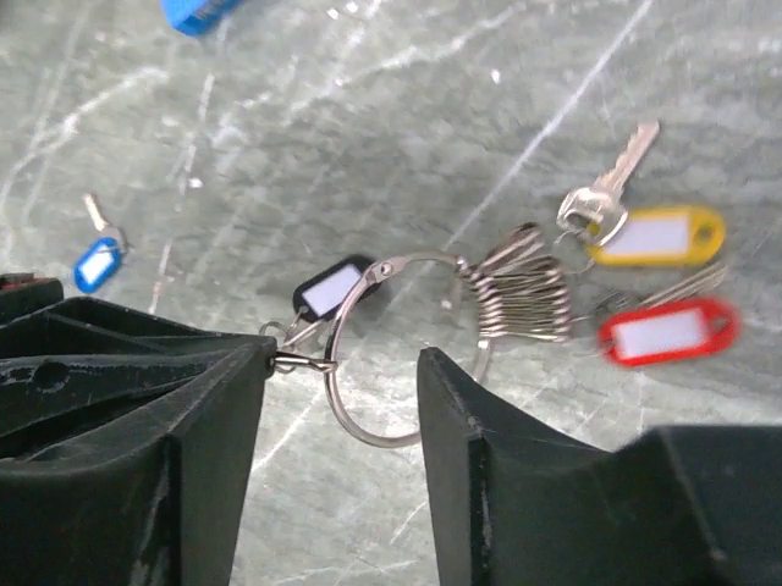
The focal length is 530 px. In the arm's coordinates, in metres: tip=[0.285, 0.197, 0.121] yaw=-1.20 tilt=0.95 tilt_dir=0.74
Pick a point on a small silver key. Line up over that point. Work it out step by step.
Small silver key: pixel (590, 204)
Going straight down, the gripper lands at: (457, 328)
Gap right in the picture ≈ 0.057 m
Gap up in the picture ≈ 0.053 m
Picture right, in the arm's axes = (cos(yaw), sin(yaw)) = (cos(-1.20), sin(-1.20)) = (0.362, -0.932)
Picture up, in the arm's axes = (-sin(yaw), cos(yaw)) = (0.932, 0.362)
Move = gap right * picture right + gap up * picture up = 0.057 * (0.362, -0.932) + 0.053 * (0.932, 0.362) = (0.070, -0.034) m
Goal = tip + move = (0.285, 0.197) + (0.070, -0.034) = (0.355, 0.163) m
Distance to move = sqrt(0.070^2 + (-0.034)^2) = 0.078 m
Lined up to begin with (within 0.02 m)? 0.078 >= 0.02, so no
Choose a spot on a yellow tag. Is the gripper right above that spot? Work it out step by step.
Yellow tag: pixel (673, 235)
Going straight down, the gripper lands at: (457, 328)
Gap right in the picture ≈ 0.087 m
Gap up in the picture ≈ 0.039 m
Picture right, in the arm's axes = (cos(yaw), sin(yaw)) = (cos(-1.20), sin(-1.20)) = (0.362, -0.932)
Picture up, in the arm's axes = (-sin(yaw), cos(yaw)) = (0.932, 0.362)
Move = gap right * picture right + gap up * picture up = 0.087 * (0.362, -0.932) + 0.039 * (0.932, 0.362) = (0.068, -0.067) m
Goal = tip + move = (0.285, 0.197) + (0.068, -0.067) = (0.353, 0.130) m
Distance to move = sqrt(0.068^2 + (-0.067)^2) = 0.095 m
Lined up (within 0.02 m)? 0.095 >= 0.02, so no
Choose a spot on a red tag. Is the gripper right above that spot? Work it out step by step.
Red tag: pixel (681, 330)
Going straight down, the gripper lands at: (457, 328)
Gap right in the picture ≈ 0.090 m
Gap up in the picture ≈ 0.003 m
Picture right, in the arm's axes = (cos(yaw), sin(yaw)) = (cos(-1.20), sin(-1.20)) = (0.362, -0.932)
Picture up, in the arm's axes = (-sin(yaw), cos(yaw)) = (0.932, 0.362)
Move = gap right * picture right + gap up * picture up = 0.090 * (0.362, -0.932) + 0.003 * (0.932, 0.362) = (0.035, -0.083) m
Goal = tip + move = (0.285, 0.197) + (0.035, -0.083) = (0.320, 0.114) m
Distance to move = sqrt(0.035^2 + (-0.083)^2) = 0.090 m
Lined up (within 0.02 m)? 0.090 >= 0.02, so no
